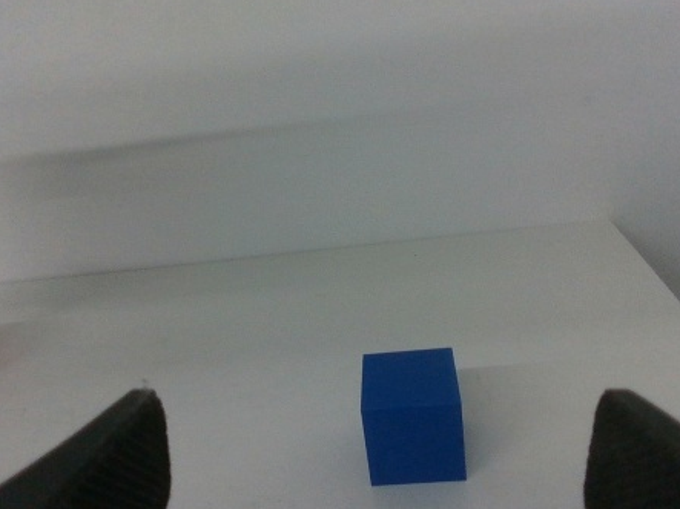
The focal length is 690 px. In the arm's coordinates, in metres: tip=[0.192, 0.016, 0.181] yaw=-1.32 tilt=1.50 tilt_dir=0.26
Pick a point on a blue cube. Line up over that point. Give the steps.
Blue cube: at (413, 416)
Where the gripper would land: below the picture
Error right in the picture: about 0.017 m
Error up in the picture: about 0.182 m
Picture right, in the arm's axes = (cos(yaw), sin(yaw)) = (cos(-1.32), sin(-1.32)) = (0.248, -0.969)
Picture up, in the arm's axes = (-sin(yaw), cos(yaw)) = (0.969, 0.248)
Move = error right * picture right + error up * picture up = 0.017 * (0.248, -0.969) + 0.182 * (0.969, 0.248) = (0.181, 0.029) m
Target = tip + move = (0.192, 0.016) + (0.181, 0.029) = (0.373, 0.045) m
Length of the move = sqrt(0.181^2 + 0.029^2) = 0.183 m
Lined up already (within 0.02 m)? 0.183 >= 0.02, so no
